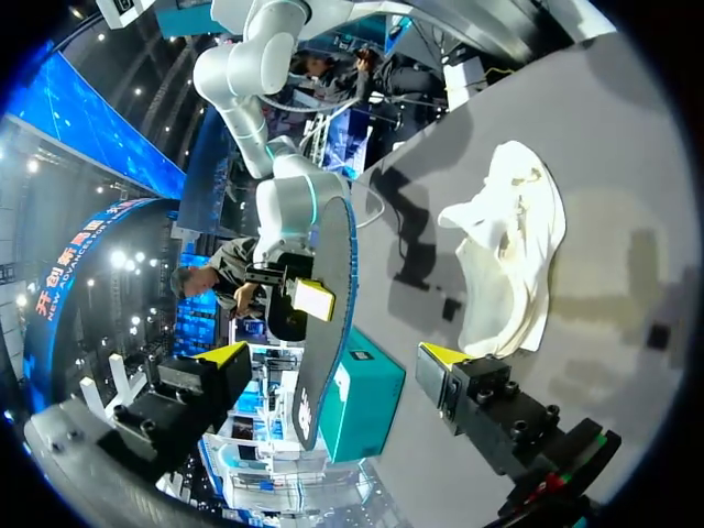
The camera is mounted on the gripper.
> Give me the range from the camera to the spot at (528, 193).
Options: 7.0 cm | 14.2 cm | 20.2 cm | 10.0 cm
20.2 cm
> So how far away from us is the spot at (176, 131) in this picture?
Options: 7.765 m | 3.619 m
3.619 m
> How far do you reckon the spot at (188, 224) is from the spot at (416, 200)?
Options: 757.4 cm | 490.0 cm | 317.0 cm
317.0 cm
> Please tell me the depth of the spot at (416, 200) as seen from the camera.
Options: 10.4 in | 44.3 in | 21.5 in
21.5 in
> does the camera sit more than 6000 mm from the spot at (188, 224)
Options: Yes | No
No
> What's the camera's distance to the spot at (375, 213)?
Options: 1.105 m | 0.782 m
0.782 m
